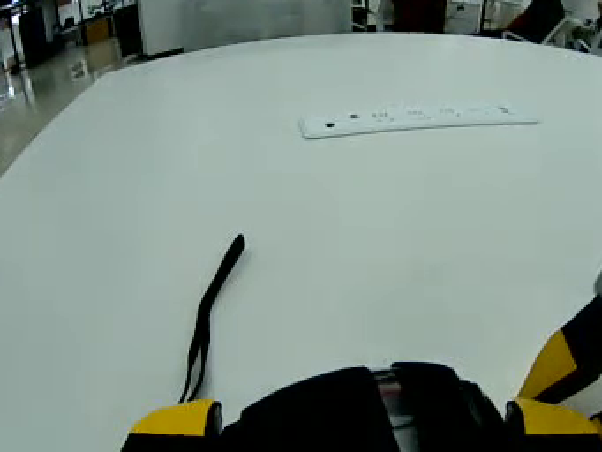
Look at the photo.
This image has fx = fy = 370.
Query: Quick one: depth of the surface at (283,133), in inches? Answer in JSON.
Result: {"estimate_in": 15.1}
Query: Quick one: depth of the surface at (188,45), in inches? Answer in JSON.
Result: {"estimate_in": 34.4}
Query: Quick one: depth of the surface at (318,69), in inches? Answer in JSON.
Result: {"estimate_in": 22.9}
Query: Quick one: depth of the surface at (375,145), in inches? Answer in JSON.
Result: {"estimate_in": 13.6}
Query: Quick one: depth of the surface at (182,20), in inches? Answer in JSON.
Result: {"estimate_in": 33.4}
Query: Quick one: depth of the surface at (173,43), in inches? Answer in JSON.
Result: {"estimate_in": 192.0}
